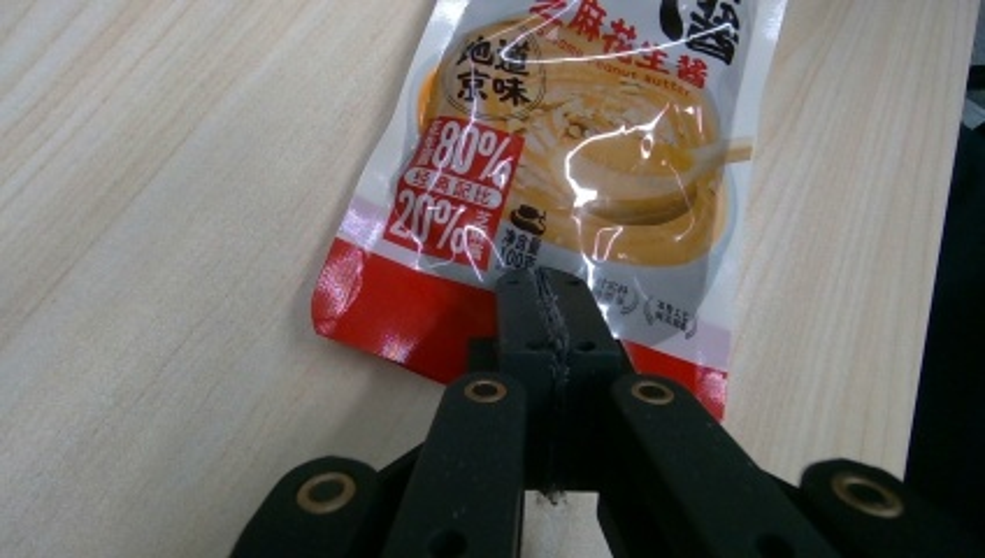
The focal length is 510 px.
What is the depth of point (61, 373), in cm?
9.3
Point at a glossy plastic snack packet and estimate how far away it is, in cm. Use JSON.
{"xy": [558, 159], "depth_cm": 11.3}
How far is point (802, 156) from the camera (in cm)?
14.7
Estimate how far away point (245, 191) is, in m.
0.11
